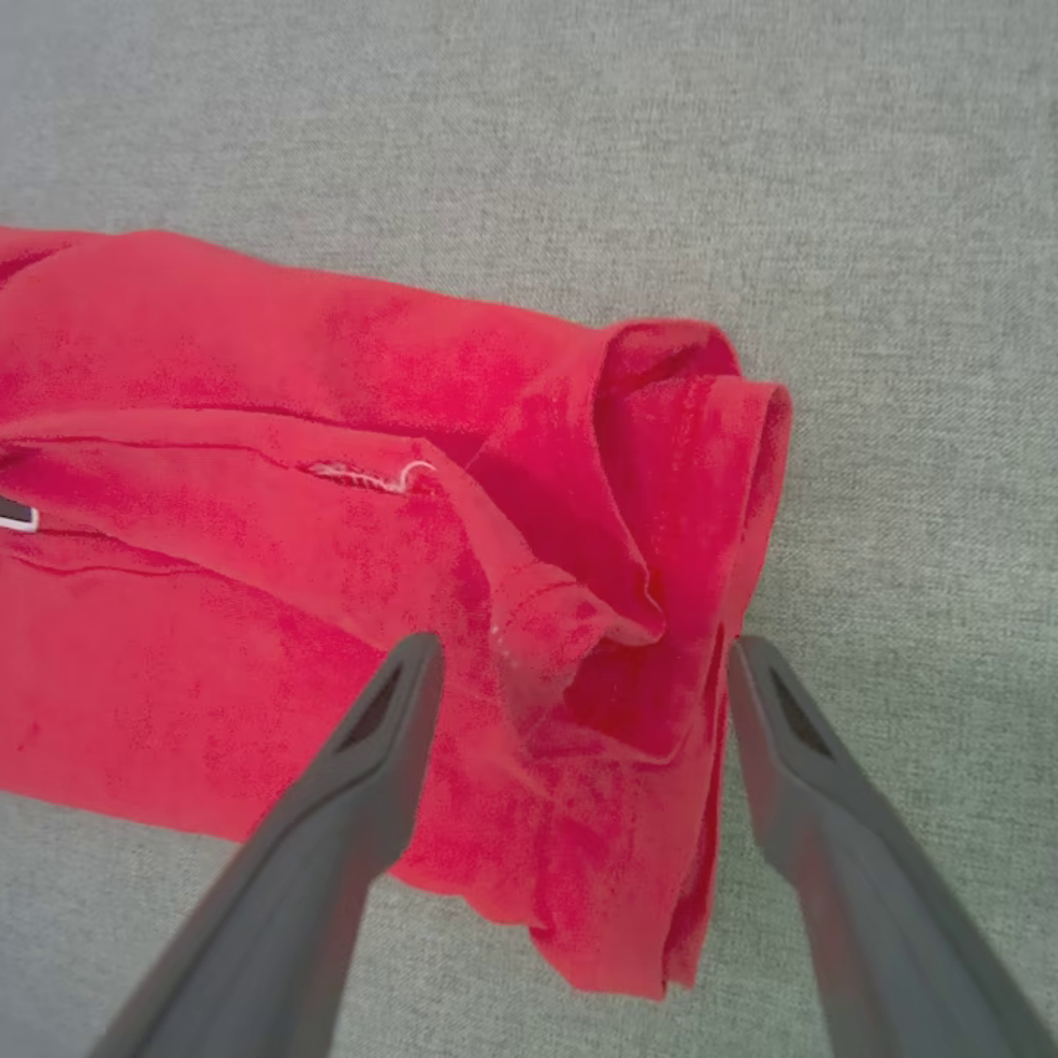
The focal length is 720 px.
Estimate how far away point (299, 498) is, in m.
0.17
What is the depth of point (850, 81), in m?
0.17
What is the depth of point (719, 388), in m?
0.14
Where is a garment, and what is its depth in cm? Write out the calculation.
Location: (83, 479)
Opposite edges: (130, 817), (225, 251)
Size in the image = √((225 − 130)² + (817 − 251)²) = 574 px
True size ≈ 14.3 cm
Distance from the camera = focal length × true size / size in the image = 720 × 14.3 / 574 = 17.9 cm
